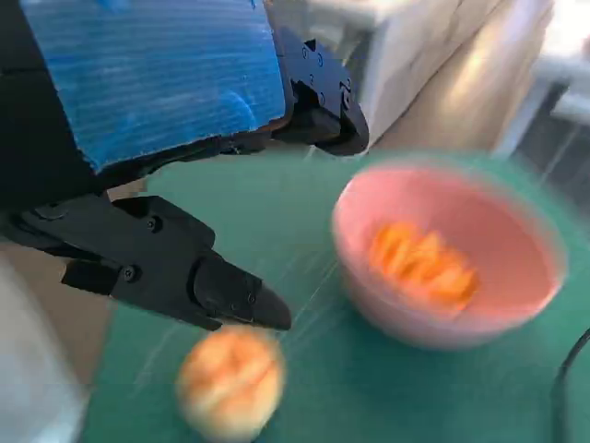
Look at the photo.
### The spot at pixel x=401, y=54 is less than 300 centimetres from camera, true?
yes

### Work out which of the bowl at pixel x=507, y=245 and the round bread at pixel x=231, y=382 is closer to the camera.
The round bread is closest.

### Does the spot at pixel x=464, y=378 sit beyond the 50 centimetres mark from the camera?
no

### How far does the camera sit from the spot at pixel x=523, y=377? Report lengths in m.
0.330 metres from the camera.

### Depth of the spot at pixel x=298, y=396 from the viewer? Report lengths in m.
Roughly 0.298 metres.

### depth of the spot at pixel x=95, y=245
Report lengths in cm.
Somewhere near 7.3 centimetres.

